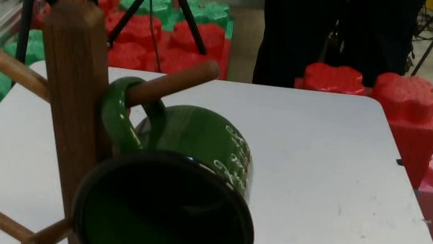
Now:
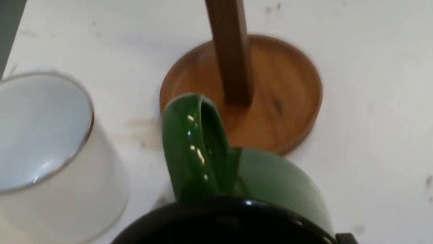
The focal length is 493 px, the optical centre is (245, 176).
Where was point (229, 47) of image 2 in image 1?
out of view
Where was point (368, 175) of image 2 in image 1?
out of view
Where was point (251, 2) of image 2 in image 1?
out of view
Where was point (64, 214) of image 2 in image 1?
out of view
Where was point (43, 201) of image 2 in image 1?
out of view
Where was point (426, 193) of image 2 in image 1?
out of view
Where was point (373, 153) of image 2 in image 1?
out of view
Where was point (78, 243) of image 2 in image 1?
out of view
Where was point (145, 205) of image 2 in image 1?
out of view
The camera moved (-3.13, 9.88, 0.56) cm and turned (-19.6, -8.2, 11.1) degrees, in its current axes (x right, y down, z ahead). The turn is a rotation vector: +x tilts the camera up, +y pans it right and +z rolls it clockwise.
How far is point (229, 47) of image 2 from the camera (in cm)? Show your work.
Match in image 1: out of view, so can't triangulate
Depth ≈ 38.2 cm
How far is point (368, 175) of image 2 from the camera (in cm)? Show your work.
Match in image 1: out of view, so can't triangulate
Depth ≈ 40.2 cm
